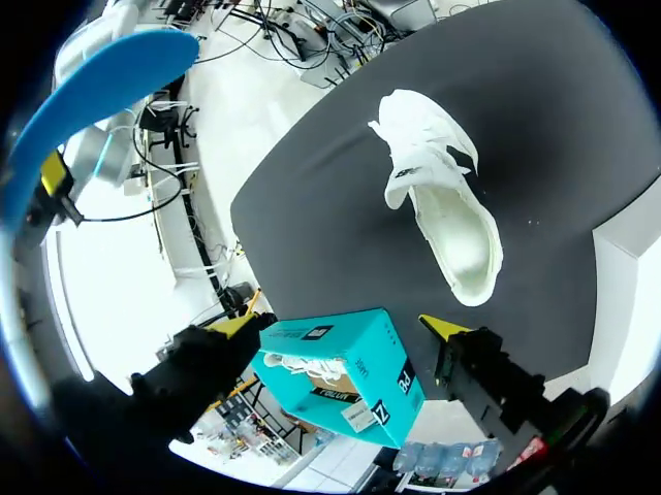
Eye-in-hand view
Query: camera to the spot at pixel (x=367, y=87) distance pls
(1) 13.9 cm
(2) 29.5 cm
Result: (2) 29.5 cm
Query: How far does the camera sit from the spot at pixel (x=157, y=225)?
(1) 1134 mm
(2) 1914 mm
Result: (2) 1914 mm
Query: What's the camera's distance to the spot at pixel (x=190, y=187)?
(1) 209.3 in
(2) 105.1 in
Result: (2) 105.1 in
